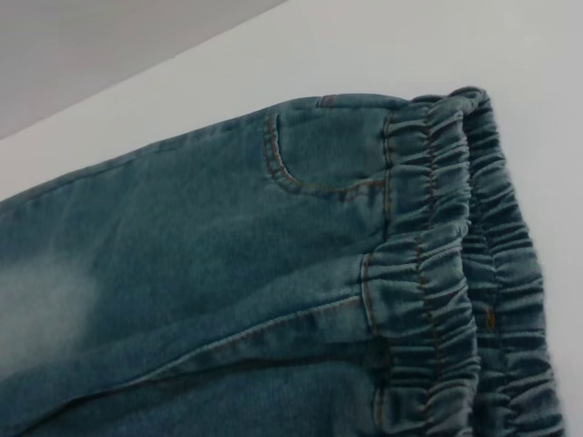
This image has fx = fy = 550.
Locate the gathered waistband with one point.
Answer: (x=428, y=273)
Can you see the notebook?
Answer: No
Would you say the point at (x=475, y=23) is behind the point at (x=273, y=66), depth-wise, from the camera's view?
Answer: No
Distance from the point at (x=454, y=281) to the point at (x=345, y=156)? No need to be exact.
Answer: Estimated: 105 mm.
